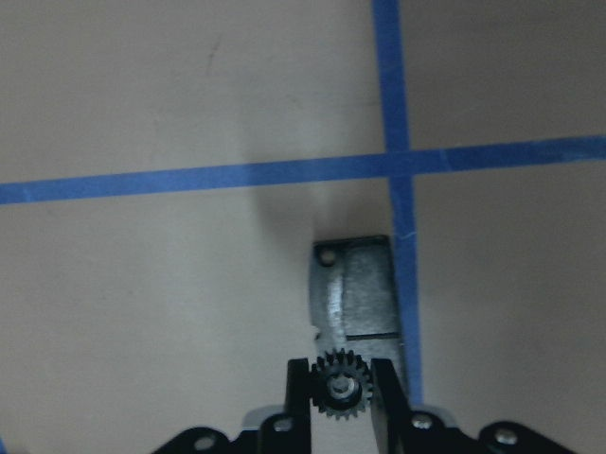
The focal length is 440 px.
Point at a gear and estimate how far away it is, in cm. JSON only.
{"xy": [342, 382], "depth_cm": 14.6}
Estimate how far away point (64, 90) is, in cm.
18.5
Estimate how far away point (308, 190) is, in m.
0.189
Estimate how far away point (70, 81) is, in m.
0.184
